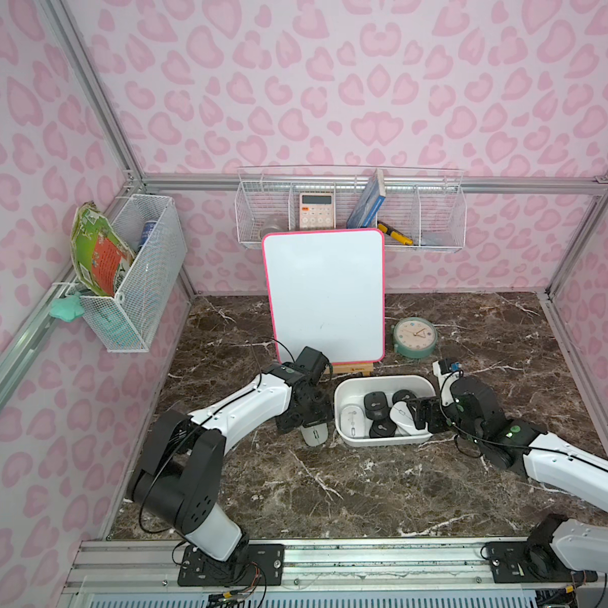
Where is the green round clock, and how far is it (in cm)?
(414, 337), 108.3 cm
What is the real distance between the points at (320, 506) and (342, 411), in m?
0.22
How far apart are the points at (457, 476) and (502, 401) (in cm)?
23.6
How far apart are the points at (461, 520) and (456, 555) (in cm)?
6.6
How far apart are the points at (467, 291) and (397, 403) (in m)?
0.52
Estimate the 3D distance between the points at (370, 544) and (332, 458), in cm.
19.6
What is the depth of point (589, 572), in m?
0.59
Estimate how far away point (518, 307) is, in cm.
119.1
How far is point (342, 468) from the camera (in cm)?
87.6
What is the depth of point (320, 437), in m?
0.90
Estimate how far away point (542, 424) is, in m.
0.94
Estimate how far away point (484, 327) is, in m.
1.14
